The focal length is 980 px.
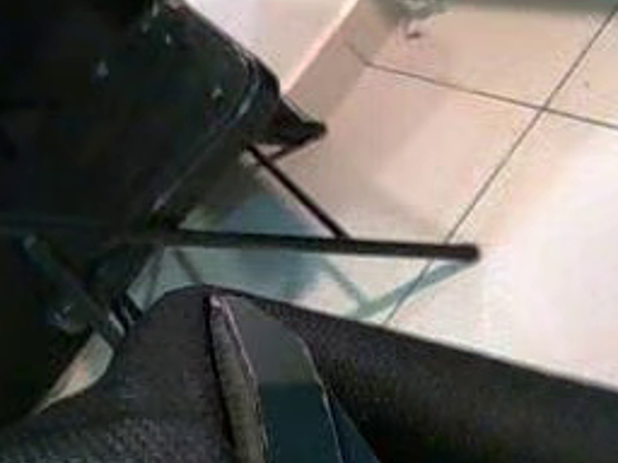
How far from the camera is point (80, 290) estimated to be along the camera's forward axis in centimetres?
97.1

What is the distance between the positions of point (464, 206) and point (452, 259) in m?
0.089

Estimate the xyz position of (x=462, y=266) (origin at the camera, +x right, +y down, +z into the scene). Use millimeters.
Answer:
(170, 38, 1168)

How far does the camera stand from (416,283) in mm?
1195

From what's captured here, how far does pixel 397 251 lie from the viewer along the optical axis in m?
1.120

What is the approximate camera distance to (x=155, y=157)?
1013 mm

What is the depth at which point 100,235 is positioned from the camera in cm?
96.5

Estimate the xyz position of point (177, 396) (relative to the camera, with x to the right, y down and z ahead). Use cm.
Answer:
(-1.1, 1.4, 8.3)

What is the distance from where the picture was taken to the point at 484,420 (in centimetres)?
12.0

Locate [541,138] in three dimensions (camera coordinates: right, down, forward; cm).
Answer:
(26.3, -10.9, 119.2)

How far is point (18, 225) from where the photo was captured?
919 mm

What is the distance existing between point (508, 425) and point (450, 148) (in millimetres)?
1165

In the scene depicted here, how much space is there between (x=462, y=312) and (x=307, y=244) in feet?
0.641

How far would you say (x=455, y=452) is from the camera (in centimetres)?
12.0

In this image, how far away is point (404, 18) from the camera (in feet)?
4.743
